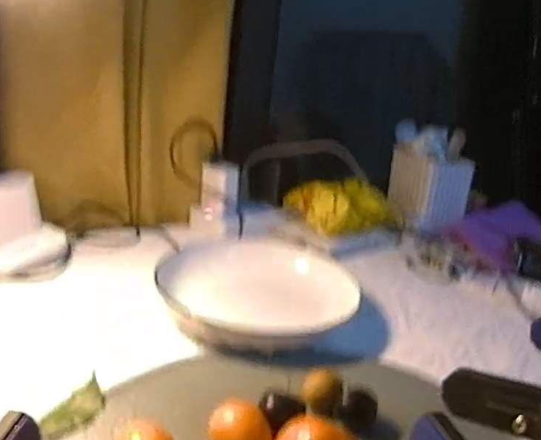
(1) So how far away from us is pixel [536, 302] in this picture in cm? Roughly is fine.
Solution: 43
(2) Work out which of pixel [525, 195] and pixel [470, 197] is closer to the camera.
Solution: pixel [470, 197]
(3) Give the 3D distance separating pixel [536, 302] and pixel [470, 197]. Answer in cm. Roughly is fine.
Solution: 27
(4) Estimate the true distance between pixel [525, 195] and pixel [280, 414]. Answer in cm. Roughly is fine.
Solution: 109
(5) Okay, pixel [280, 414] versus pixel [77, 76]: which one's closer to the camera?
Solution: pixel [280, 414]
